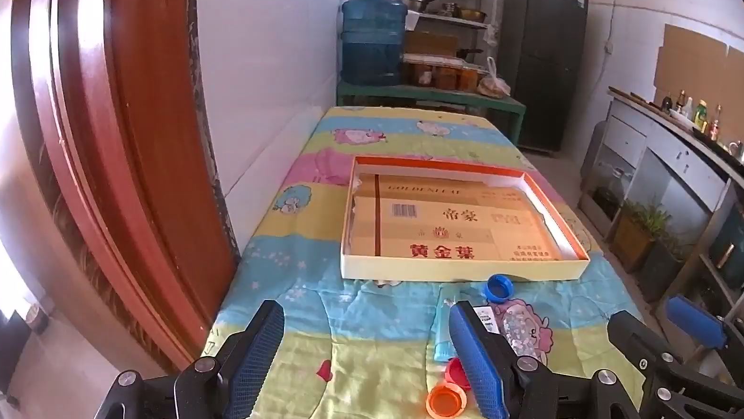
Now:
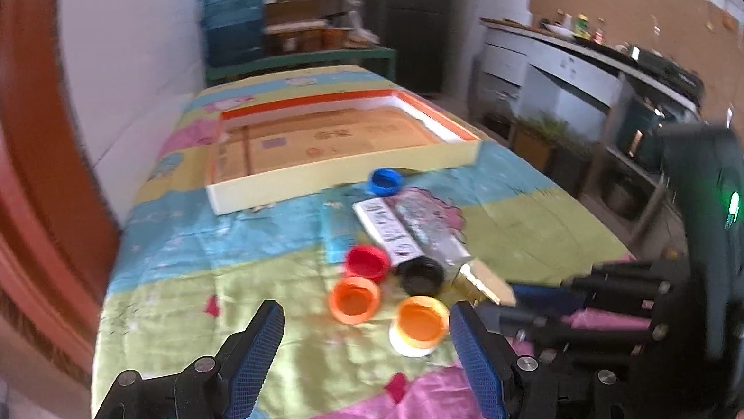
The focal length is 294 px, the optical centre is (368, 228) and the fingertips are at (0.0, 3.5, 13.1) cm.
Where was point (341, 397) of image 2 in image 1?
out of view
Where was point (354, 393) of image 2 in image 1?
out of view
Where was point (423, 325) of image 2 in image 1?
out of view
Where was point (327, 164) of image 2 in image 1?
[453, 263]
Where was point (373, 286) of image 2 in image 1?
[464, 394]
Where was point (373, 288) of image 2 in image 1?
[463, 395]
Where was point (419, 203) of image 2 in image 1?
[521, 321]
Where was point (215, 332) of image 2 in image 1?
[323, 394]
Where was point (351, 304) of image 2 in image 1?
[442, 403]
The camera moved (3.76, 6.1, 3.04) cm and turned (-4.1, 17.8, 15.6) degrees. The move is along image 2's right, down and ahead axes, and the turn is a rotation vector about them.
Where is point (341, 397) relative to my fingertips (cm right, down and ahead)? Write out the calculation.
Same point in image 1: out of view, so can't triangulate
Estimated depth ≈ 14.0 cm
Right of the camera ≈ -1.5 cm
Down from the camera ≈ 9.2 cm
Offset = (right, down, depth) − fingertips = (-1.5, 9.2, 14.0) − (0.0, 3.5, 13.1) = (-1.5, 5.7, 0.9) cm
Between the fingers? no
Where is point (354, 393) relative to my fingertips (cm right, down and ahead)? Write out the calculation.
Same point in image 1: out of view, so can't triangulate
Estimated depth ≈ 14.3 cm
Right of the camera ≈ -0.8 cm
Down from the camera ≈ 9.1 cm
Offset = (right, down, depth) − fingertips = (-0.8, 9.1, 14.3) − (0.0, 3.5, 13.1) = (-0.8, 5.6, 1.2) cm
Between the fingers? no
